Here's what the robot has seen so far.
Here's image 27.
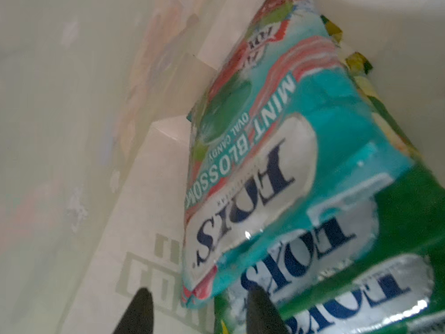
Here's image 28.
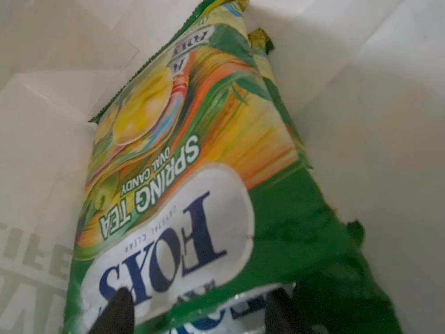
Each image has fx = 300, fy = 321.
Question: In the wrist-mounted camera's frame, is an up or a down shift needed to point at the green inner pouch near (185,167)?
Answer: up

